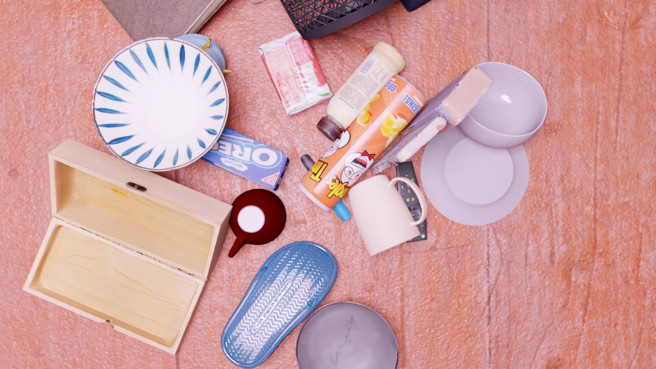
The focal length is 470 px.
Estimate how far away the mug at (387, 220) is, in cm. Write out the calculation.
Opposite edges: (356, 224), (423, 195)
Actual size across the line of sight ≈ 10.8 cm
Apparent size = sqrt((423 - 356)^2 + (224 - 195)^2) = 73 px
Depth = focal length * actual size / apparent size = 470 * 10.8 / 73 = 69.5 cm
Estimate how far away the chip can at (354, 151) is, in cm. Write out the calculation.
Opposite edges: (413, 86), (310, 199)
Actual size across the line of sight ≈ 22.2 cm
Apparent size = sqrt((413 - 310)^2 + (199 - 86)^2) = 153 px
Depth = focal length * actual size / apparent size = 470 * 22.2 / 153 = 68.2 cm
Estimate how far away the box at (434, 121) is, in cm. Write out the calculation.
Opposite edges: (374, 173), (488, 75)
Actual size across the line of sight ≈ 20.4 cm
Apparent size = sqrt((488 - 374)^2 + (173 - 75)^2) = 150 px
Depth = focal length * actual size / apparent size = 470 * 20.4 / 150 = 63.9 cm
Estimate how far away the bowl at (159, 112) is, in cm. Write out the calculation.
Opposite edges: (92, 104), (228, 104)
Actual size across the line of sight ≈ 18.6 cm
Apparent size = 228 - 92 = 136 px
Depth = focal length * actual size / apparent size = 470 * 18.6 / 136 = 64.3 cm
